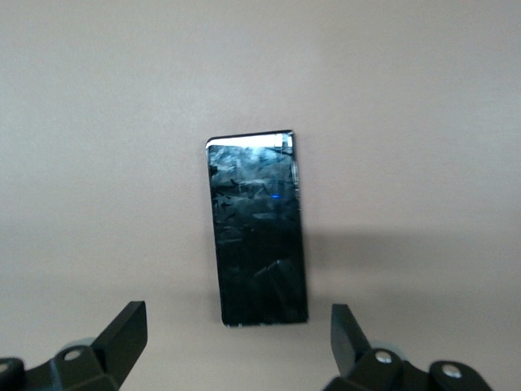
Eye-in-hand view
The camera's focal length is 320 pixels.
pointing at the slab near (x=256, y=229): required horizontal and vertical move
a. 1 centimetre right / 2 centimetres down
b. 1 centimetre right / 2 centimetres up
b
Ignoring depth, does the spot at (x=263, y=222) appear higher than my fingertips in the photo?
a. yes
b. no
a
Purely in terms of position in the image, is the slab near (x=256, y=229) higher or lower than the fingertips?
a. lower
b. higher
b
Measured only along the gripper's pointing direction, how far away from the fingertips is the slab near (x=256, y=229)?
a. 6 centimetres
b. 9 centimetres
b
